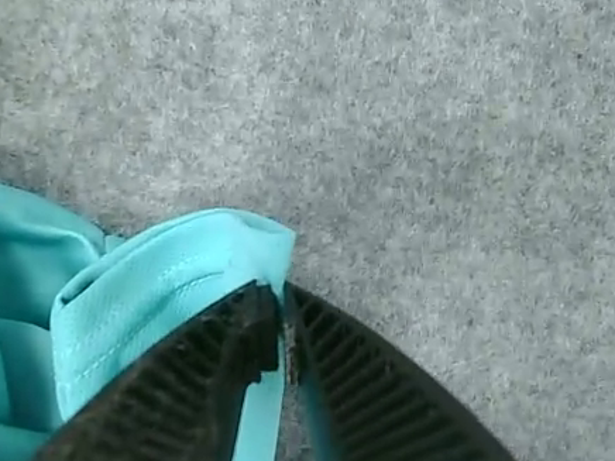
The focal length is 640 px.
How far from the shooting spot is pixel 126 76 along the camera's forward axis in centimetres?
19.8

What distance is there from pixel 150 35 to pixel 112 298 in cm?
8.7

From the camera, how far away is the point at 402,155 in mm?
211

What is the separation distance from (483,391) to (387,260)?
0.191ft

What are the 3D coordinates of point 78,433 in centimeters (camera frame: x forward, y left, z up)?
(9.2, 3.2, -2.8)

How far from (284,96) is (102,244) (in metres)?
0.072

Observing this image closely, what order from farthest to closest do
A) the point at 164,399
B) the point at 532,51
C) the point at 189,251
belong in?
the point at 532,51 → the point at 189,251 → the point at 164,399

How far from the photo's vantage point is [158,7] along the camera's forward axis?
0.647ft

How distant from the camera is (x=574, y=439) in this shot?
0.755 ft

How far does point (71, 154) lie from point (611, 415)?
205mm

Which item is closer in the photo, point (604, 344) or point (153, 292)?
point (153, 292)

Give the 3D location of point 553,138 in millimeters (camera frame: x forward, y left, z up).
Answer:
(216, -84, 31)

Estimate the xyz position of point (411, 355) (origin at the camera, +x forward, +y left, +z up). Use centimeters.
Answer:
(22.0, -3.6, -4.3)

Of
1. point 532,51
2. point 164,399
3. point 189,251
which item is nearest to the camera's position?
point 164,399

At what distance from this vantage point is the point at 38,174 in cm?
19.8

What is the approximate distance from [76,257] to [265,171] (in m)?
0.063

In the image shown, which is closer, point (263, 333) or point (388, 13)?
point (263, 333)

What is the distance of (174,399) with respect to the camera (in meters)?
0.101

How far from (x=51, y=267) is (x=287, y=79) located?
90 mm

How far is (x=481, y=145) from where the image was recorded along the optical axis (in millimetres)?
214

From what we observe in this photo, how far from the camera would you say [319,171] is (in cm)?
20.8

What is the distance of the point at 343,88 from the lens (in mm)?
206

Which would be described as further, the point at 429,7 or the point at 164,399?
the point at 429,7
